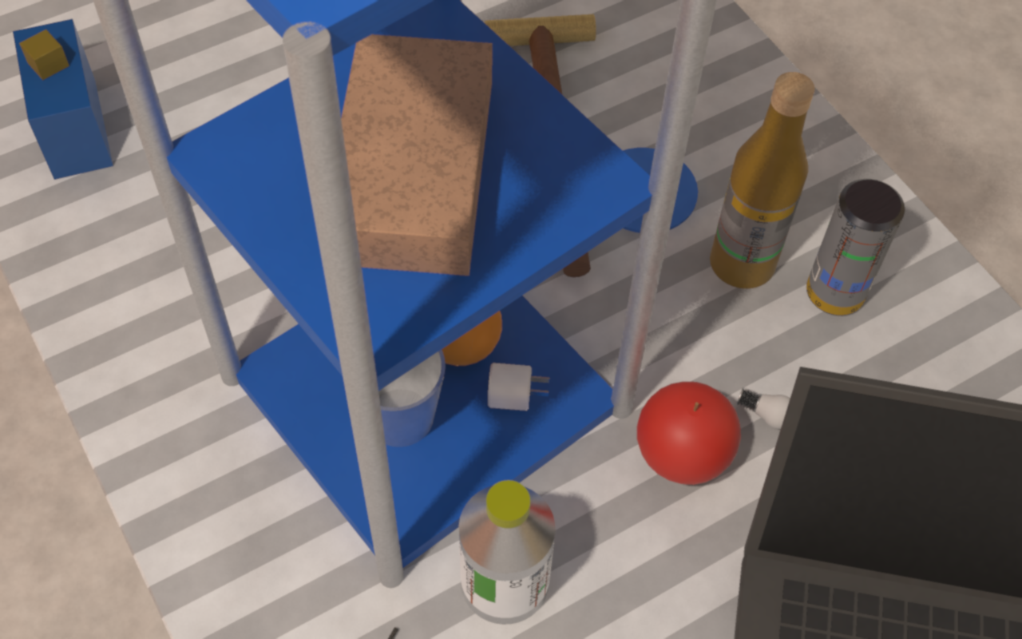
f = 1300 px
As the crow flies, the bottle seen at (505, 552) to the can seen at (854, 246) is 39.4 cm.
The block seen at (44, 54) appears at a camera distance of 114.9 cm.
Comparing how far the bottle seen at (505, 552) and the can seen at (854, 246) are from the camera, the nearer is the bottle.
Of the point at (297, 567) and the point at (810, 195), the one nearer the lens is the point at (297, 567).
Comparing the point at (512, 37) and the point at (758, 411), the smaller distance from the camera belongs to the point at (758, 411).
